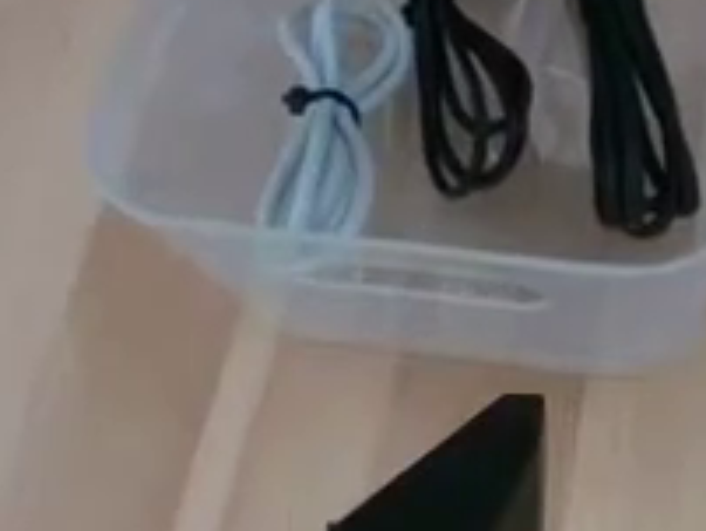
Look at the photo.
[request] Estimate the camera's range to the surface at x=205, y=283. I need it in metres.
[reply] 0.324 metres
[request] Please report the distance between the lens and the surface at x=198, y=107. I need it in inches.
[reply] 13.9 inches
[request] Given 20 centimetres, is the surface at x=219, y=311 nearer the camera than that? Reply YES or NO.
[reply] NO
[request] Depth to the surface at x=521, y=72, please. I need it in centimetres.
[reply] 31.3 centimetres
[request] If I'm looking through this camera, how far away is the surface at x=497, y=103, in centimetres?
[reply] 31.8 centimetres
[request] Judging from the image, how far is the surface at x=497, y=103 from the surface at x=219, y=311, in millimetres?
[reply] 95 millimetres
